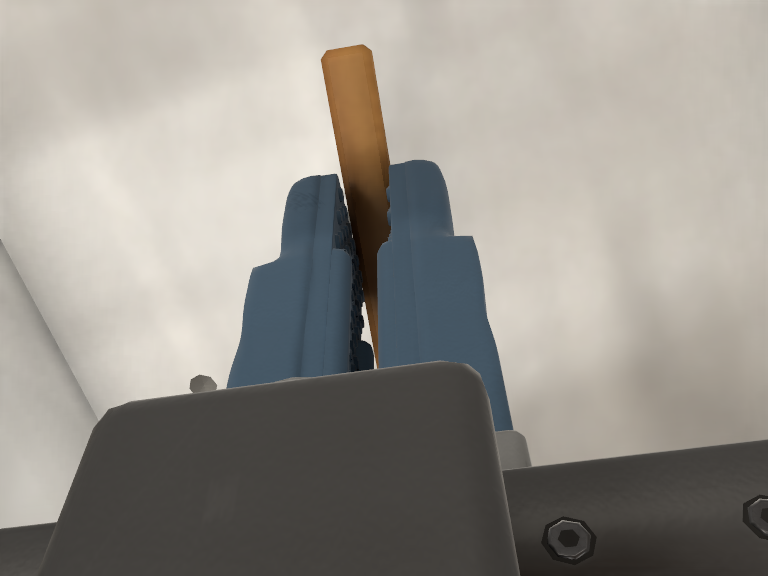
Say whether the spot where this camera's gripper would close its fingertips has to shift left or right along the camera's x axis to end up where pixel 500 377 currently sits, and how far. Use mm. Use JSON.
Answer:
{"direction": "right", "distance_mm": 17}

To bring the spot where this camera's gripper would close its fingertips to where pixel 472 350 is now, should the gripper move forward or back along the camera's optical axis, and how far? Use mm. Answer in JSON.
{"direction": "back", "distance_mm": 56}

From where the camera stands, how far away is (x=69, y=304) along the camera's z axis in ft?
0.915

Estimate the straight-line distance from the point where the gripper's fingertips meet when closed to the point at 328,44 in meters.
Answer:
0.108

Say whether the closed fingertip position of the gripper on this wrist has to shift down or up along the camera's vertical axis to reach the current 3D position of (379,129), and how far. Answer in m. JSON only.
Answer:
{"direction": "up", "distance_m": 0.019}

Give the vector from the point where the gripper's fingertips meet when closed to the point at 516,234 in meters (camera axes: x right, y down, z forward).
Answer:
(0.048, -0.005, 0.099)

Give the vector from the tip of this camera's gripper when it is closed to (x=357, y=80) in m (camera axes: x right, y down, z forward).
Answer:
(-0.003, -0.028, -0.011)

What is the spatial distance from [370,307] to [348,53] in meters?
0.054

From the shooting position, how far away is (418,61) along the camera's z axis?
24.1 cm

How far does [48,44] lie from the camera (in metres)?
0.249

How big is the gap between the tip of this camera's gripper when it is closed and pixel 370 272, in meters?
0.010

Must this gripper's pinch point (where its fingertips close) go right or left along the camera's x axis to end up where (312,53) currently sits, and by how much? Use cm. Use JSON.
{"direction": "left", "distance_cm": 2.2}

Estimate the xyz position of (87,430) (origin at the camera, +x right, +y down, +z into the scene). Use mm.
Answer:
(-116, 56, 287)

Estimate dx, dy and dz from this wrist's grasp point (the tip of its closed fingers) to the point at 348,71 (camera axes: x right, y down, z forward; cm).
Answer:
(-0.5, -2.9, -1.1)

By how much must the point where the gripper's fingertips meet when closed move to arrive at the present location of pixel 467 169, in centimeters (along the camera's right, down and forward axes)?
(3.0, -2.7, 9.3)

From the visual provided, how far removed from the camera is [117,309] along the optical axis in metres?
0.278

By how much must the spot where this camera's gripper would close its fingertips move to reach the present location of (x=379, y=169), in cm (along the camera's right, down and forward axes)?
(0.1, -1.1, -0.5)

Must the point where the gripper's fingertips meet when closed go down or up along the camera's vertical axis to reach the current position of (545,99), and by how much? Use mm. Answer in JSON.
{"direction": "up", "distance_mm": 48}
